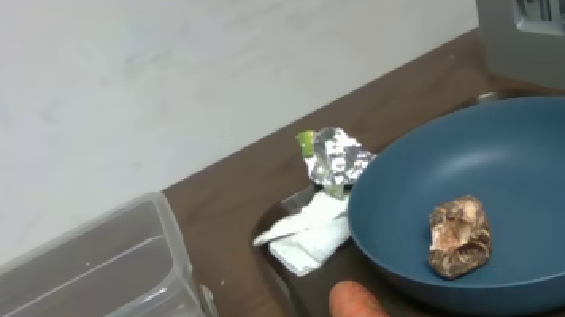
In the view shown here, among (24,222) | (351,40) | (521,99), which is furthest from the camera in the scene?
(351,40)

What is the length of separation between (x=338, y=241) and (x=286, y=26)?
0.316m

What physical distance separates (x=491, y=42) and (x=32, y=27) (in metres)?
0.471

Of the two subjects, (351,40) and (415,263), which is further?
(351,40)

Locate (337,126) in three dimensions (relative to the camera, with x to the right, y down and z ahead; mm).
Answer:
(65, -38, 601)

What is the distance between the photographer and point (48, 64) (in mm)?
550

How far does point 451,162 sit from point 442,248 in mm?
100

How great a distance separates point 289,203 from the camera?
0.453 m

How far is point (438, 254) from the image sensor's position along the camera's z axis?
323 millimetres

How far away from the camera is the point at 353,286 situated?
0.316m

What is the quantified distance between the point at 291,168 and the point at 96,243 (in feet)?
0.760

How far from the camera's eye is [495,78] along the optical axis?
552mm

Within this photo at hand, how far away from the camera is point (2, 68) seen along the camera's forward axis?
1.767 ft

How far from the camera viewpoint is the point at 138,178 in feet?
2.015

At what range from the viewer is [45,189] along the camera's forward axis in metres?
0.585

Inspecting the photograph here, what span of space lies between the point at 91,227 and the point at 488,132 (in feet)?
0.998

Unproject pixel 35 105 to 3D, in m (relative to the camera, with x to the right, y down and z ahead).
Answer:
(-0.253, -0.054, 0.557)

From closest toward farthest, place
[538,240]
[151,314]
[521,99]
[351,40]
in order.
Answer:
1. [151,314]
2. [538,240]
3. [521,99]
4. [351,40]

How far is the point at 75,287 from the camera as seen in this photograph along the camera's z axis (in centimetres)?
37.6

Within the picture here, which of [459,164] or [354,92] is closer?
[459,164]

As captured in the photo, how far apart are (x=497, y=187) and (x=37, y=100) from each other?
0.458 m

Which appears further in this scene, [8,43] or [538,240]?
[8,43]

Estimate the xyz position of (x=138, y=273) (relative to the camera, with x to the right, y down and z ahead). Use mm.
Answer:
(-103, 84, 383)
